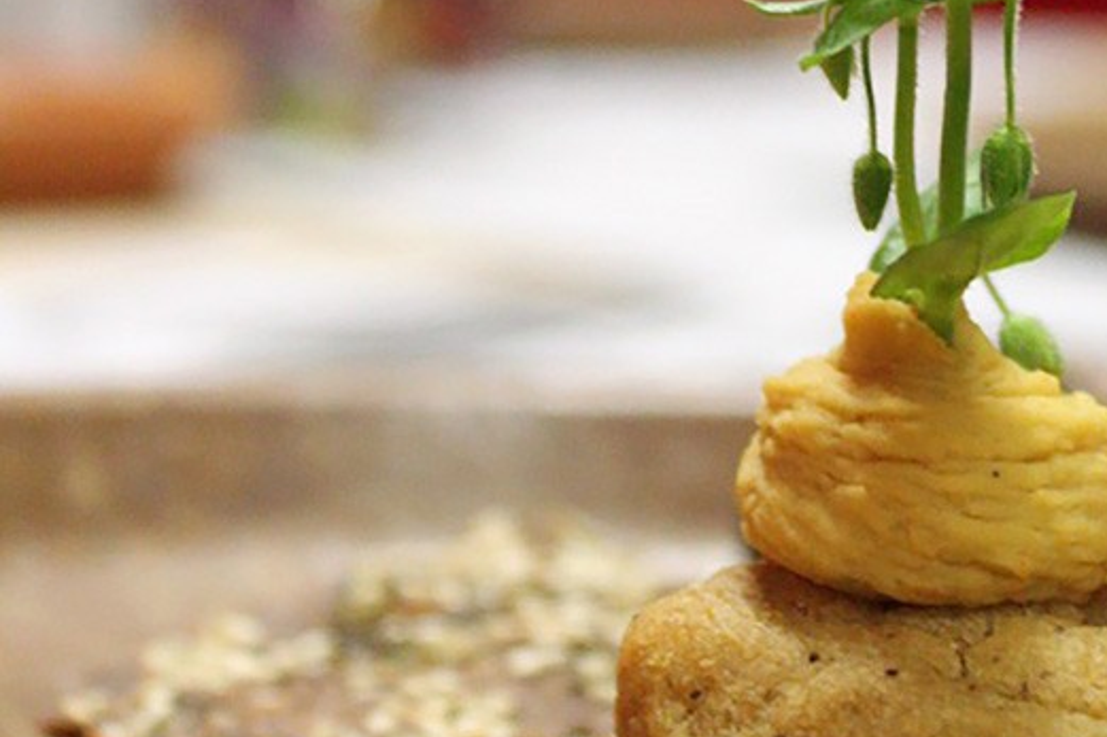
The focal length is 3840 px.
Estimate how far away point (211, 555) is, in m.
0.30
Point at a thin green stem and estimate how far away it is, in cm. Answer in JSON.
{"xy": [955, 115], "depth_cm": 20.6}
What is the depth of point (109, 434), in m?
0.30
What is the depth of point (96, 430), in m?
0.30
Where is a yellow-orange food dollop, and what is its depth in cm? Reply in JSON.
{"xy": [933, 472], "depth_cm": 21.1}
